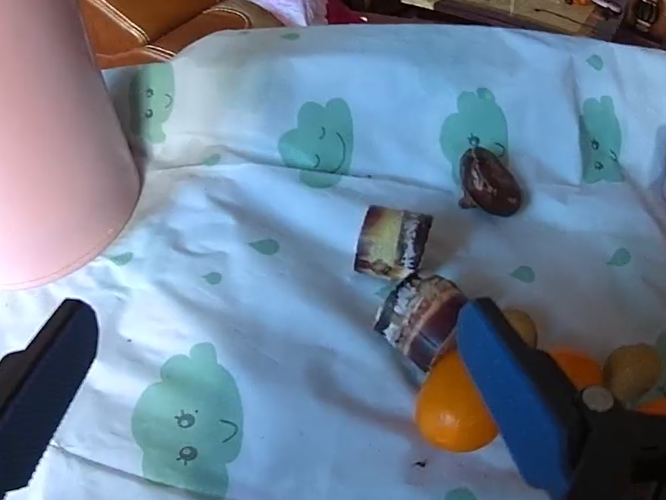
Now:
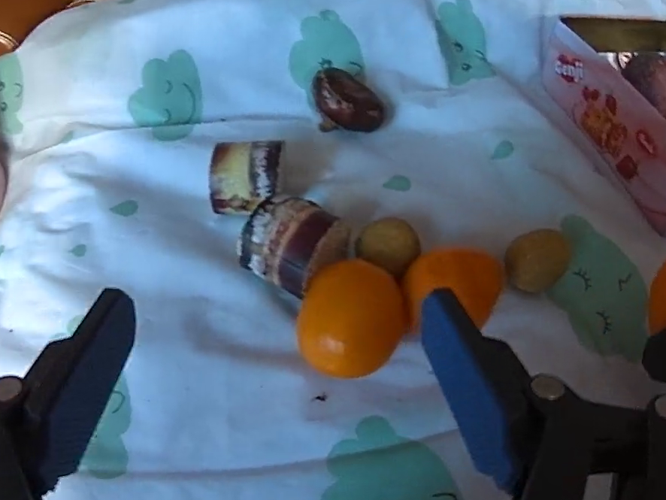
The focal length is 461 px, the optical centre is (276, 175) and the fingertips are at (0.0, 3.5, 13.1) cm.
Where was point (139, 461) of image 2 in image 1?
[239, 491]
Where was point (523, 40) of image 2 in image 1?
[653, 146]
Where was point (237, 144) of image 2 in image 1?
[389, 211]
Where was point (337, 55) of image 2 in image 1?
[485, 133]
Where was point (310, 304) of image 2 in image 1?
[433, 378]
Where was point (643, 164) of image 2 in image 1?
out of view
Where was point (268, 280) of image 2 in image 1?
[397, 348]
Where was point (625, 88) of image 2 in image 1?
out of view
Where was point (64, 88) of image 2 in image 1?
[216, 111]
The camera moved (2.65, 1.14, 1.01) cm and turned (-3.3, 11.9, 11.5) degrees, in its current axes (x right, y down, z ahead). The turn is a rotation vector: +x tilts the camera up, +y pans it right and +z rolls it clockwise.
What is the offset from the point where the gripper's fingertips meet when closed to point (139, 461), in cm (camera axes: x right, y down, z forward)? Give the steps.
In image 1: (239, 491)
Lens distortion: too large to triangulate
Estimated depth ≈ 12.8 cm
Right of the camera ≈ -4.6 cm
Down from the camera ≈ 9.6 cm
From the fingertips = (right, down, depth) − fingertips = (-4.6, 9.6, 12.8) − (0.0, 3.5, 13.1) = (-4.6, 6.1, -0.3) cm
Between the fingers? no
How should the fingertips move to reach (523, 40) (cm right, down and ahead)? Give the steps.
In image 1: (653, 146)
Lens distortion: too large to triangulate
Estimated depth ≈ 27.0 cm
Right of the camera ≈ 16.8 cm
Down from the camera ≈ -9.2 cm
From the fingertips = (right, down, depth) − fingertips = (16.8, -9.2, 27.0) − (0.0, 3.5, 13.1) = (16.8, -12.7, 13.9) cm
Between the fingers? no
